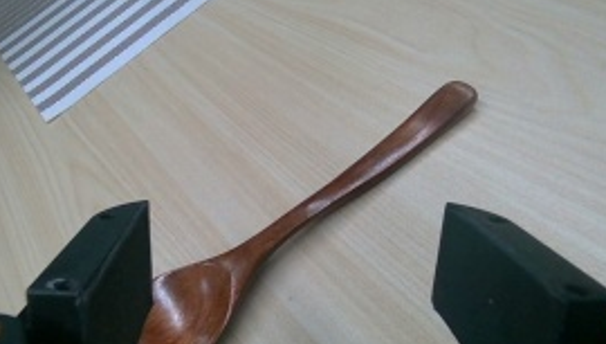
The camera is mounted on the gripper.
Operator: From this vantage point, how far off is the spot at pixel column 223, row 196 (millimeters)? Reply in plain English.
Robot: Relative to the camera, the spot at pixel column 223, row 196 sits at a depth of 211 mm.
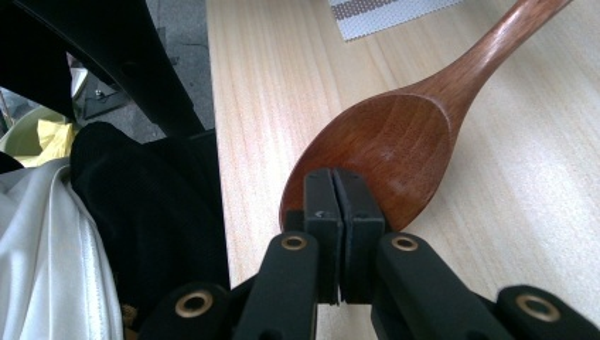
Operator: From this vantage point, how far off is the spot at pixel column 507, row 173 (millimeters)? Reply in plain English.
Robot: Relative to the camera, the spot at pixel column 507, row 173 sits at a depth of 107 mm.
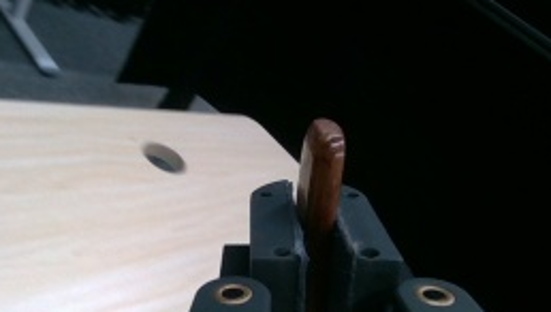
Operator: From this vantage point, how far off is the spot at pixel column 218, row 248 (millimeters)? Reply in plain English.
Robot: Relative to the camera, the spot at pixel column 218, row 248 sits at a depth of 426 mm.
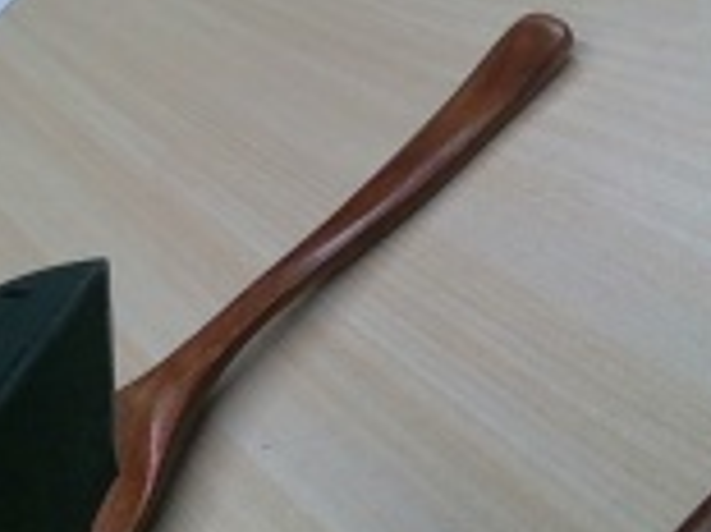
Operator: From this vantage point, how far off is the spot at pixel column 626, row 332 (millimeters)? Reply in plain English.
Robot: Relative to the camera, the spot at pixel column 626, row 332 sits at a depth of 175 mm.
